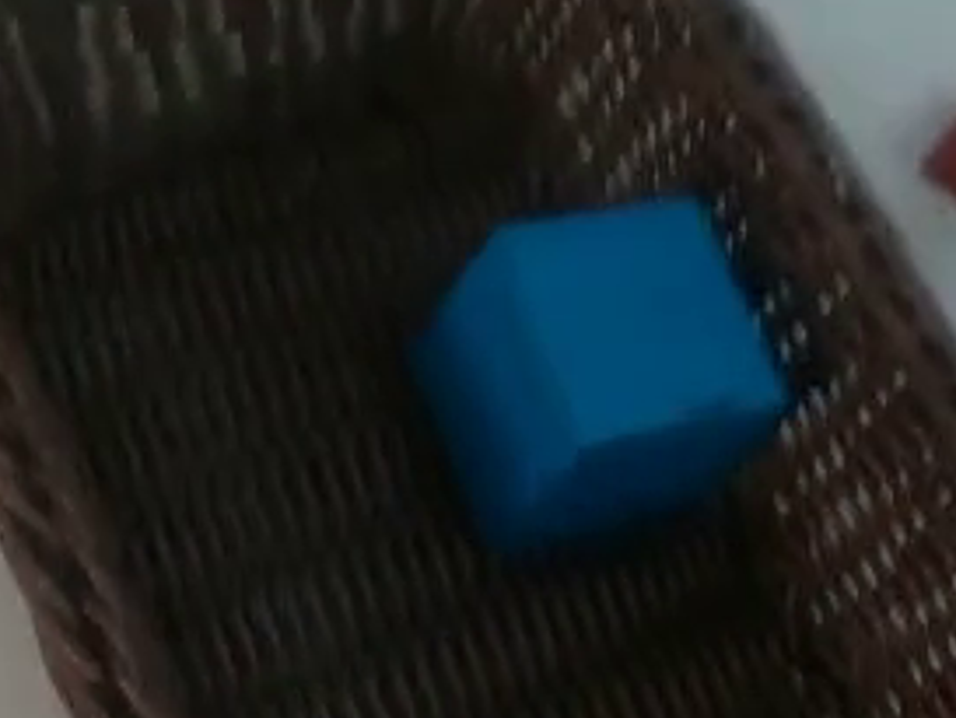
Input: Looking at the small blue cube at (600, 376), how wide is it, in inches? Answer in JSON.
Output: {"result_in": 2.7}
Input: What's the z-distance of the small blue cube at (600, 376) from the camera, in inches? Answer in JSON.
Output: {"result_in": 16.3}
